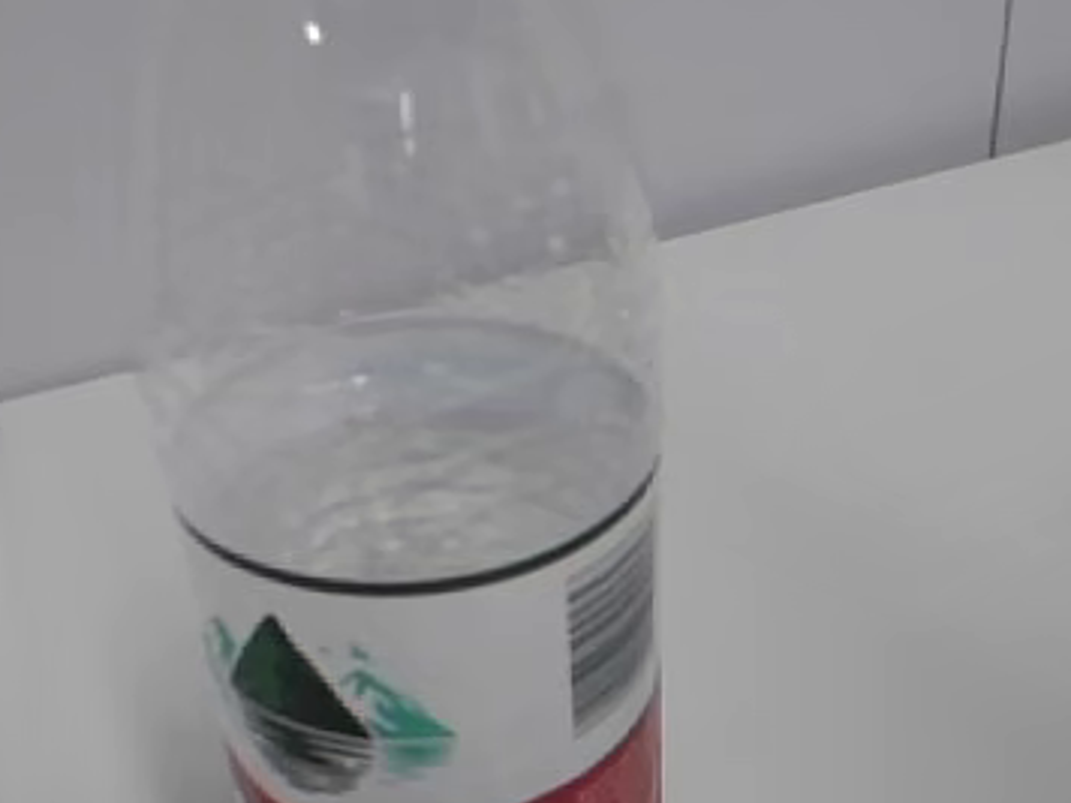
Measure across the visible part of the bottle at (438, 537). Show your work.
True size ~ 5.3 cm
Edge pixels: (186, 539), (652, 536)
Apparent size = sqrt((652 - 186)**2 + (539 - 536)**2) = 466 px
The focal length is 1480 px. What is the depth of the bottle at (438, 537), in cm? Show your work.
Distance from the camera = focal length * true size / apparent size = 1480 * 5.3 / 466 = 16.8 cm
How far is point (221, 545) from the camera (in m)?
0.162
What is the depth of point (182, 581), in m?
0.364
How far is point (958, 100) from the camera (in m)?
0.564
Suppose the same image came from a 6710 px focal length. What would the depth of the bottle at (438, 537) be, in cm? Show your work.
Distance from the camera = focal length * true size / apparent size = 6710 * 5.3 / 466 = 76.3 cm
